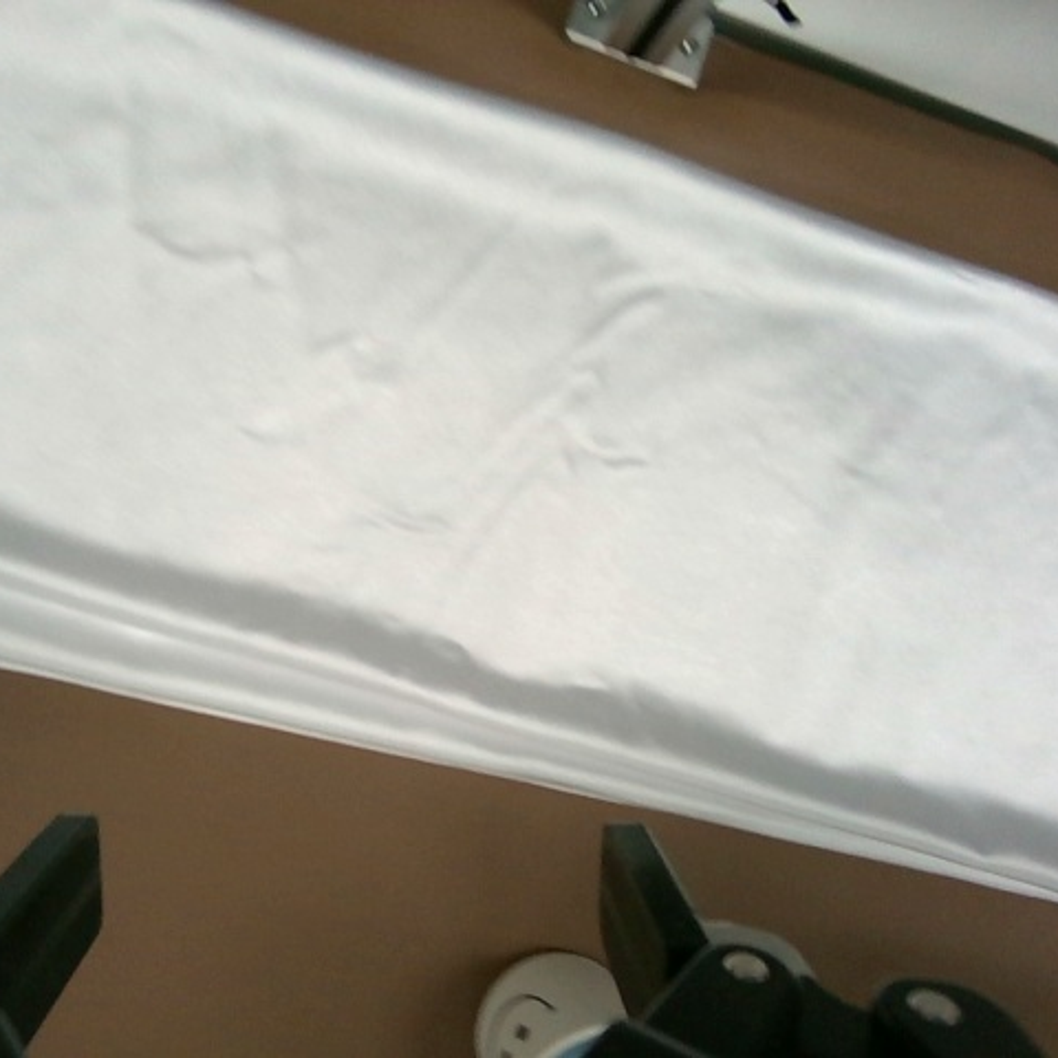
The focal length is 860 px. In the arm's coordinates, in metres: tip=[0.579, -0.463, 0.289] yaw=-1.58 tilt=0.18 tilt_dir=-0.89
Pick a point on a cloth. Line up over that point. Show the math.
Cloth: pixel (400, 397)
Spot straight below the gripper: (310, 675)
Error right in the image ~ 0.051 m
Error up in the image ~ 0.145 m
Image right, in the arm's axes = (cos(yaw), sin(yaw)) = (cos(-1.58), sin(-1.58)) = (-0.009, -1.000)
Image up, in the arm's axes = (-sin(yaw), cos(yaw)) = (1.000, -0.009)
Move = error right * image right + error up * image up = 0.051 * (-0.009, -1.000) + 0.145 * (1.000, -0.009) = (0.145, -0.052) m
New position = tip + move = (0.579, -0.463) + (0.145, -0.052) = (0.724, -0.515) m
Length of the move = sqrt(0.145**2 + (-0.052)**2) = 0.154 m
Lined up to begin with (within 0.02 m)? 0.154 >= 0.02, so no
